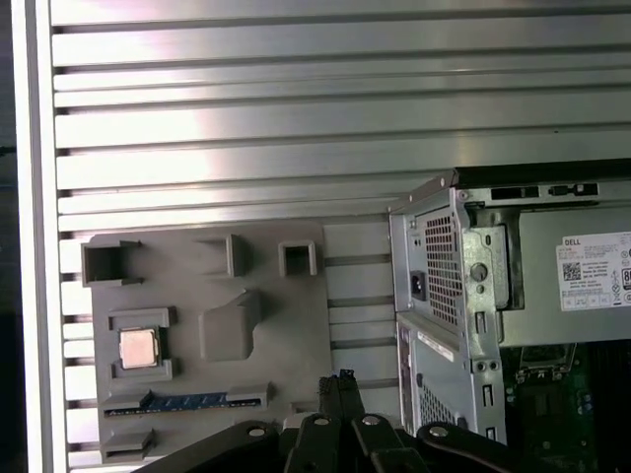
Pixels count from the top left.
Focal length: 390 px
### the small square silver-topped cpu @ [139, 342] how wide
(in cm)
3.3 centimeters or so.

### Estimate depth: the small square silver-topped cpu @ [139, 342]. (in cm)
Its depth is about 34.7 centimeters.

